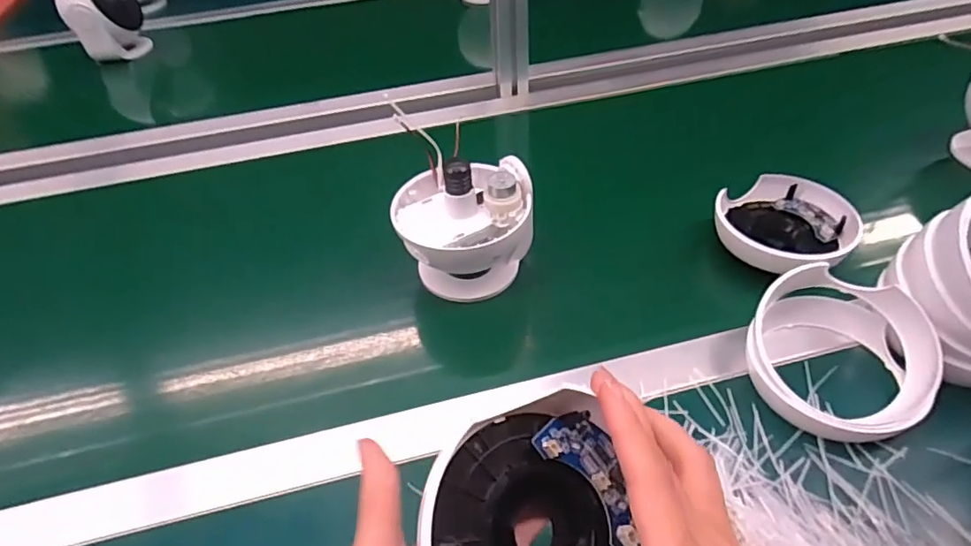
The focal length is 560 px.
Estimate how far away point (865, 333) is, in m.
0.368
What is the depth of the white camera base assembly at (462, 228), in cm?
49.4
